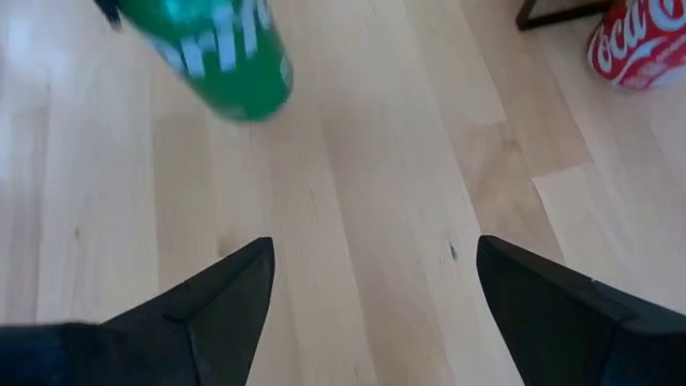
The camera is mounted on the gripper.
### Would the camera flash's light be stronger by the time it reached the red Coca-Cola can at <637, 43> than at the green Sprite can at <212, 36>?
no

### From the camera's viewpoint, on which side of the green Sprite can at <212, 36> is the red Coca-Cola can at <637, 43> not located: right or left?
left

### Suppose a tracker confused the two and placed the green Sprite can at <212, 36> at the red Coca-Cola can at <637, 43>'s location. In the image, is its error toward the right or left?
right

